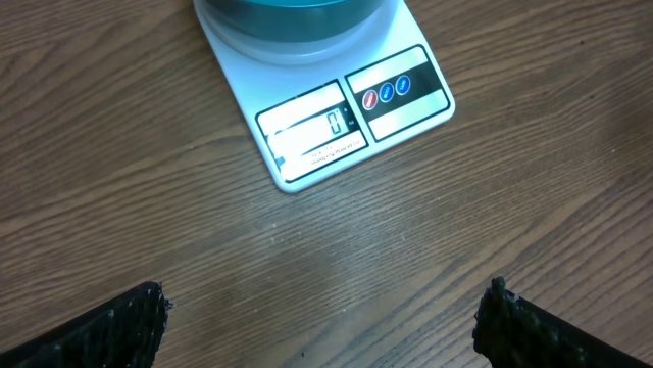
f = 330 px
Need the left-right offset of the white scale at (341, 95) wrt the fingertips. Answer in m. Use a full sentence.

To be in line with the white scale at (341, 95), the fingertips should slide 0.011 meters to the right.

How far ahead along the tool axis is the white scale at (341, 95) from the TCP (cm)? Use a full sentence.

Looking down the gripper's axis, the fingertips are behind the white scale at (341, 95) by 17.9 centimeters.

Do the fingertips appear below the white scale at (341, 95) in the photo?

Yes.

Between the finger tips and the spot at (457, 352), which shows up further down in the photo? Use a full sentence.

The spot at (457, 352) is further down in the photo.

